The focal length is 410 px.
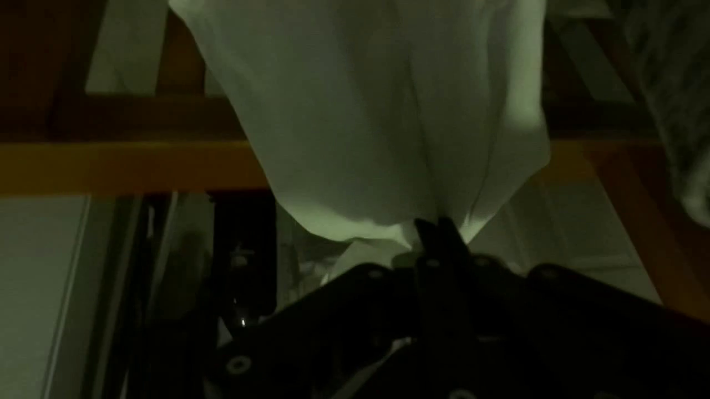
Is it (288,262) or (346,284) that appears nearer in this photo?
(346,284)

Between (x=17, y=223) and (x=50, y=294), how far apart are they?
24.1cm

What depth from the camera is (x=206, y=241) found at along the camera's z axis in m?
1.738

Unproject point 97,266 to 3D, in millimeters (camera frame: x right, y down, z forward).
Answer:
(-768, 194, 1203)

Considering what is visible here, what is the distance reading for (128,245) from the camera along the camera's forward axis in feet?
4.485

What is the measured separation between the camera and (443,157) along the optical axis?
0.164 m

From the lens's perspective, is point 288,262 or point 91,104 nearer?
point 91,104

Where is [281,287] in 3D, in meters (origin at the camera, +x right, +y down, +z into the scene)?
(-0.292, 0.331, 1.565)

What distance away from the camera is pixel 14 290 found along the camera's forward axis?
1039 millimetres

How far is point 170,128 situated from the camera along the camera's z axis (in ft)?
1.021

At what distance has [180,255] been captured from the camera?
1706 mm

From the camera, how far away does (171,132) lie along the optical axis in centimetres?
30.9

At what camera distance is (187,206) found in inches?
69.99

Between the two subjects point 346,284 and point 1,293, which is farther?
point 1,293

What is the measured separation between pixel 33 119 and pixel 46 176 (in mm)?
43

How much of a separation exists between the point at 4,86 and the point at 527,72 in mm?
350

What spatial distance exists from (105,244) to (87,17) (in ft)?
3.532

